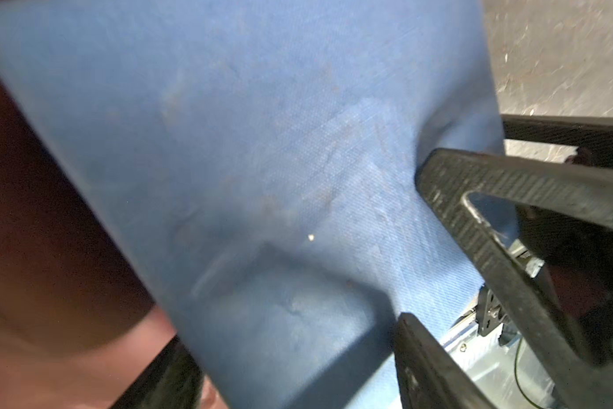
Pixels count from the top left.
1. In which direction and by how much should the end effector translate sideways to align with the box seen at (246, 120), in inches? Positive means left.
0.5
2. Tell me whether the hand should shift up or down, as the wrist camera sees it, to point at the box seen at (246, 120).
up
